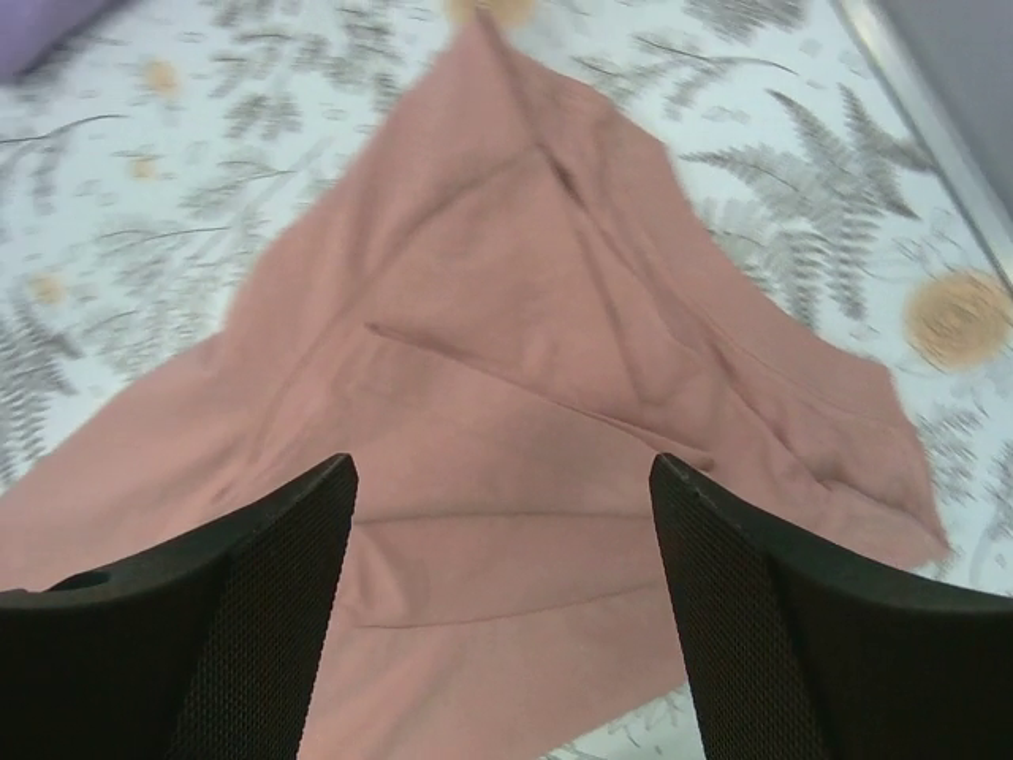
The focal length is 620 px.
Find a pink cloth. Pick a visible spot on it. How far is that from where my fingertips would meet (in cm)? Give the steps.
Where the fingertips would meet: pixel (501, 467), depth ≈ 14.9 cm
Pink cloth: pixel (504, 315), depth ≈ 27.5 cm
Ahead = object depth - fingertip depth = 27.5 - 14.9 = 12.6 cm
Right of the fingertips ≈ 0.0 cm
Down from the fingertips ≈ -5.0 cm
Straight-line distance = √(ahead² + right² + down²) = √(12.6² + 0.0² + (-5.0)²) = 13.6 cm
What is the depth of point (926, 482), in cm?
25.9
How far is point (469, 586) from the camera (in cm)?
28.9
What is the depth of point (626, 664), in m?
0.284
